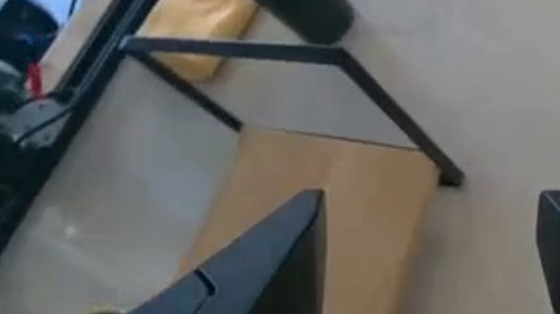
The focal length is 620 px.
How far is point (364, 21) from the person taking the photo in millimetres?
590

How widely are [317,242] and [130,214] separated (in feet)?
1.98

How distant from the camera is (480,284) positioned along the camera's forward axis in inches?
16.41

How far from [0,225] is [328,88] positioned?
1.422 ft

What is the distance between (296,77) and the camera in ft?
2.02

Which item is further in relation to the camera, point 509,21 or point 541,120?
point 509,21

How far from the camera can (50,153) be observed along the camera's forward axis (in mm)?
792

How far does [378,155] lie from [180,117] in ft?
1.01

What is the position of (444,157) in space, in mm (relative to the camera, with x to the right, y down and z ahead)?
(117, 0, 431)

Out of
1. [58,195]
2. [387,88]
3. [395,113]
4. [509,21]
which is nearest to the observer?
[395,113]

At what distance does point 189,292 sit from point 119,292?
587mm

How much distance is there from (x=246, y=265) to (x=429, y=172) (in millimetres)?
355

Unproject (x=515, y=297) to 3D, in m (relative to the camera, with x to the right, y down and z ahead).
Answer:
(0.156, 0.094, 0.399)

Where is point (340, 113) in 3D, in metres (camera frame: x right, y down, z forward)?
(0.055, -0.040, 0.562)

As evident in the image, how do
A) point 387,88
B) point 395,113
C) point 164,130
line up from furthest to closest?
1. point 164,130
2. point 387,88
3. point 395,113

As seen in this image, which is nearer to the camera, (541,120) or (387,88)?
(541,120)

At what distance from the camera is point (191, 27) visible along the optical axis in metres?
0.71

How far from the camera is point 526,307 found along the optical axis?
1.286ft

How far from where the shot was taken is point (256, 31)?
2.246 feet

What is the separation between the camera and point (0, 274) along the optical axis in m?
0.76

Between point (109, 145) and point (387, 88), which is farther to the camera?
point (109, 145)

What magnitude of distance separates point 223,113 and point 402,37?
0.569ft

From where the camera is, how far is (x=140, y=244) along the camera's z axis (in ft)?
2.11
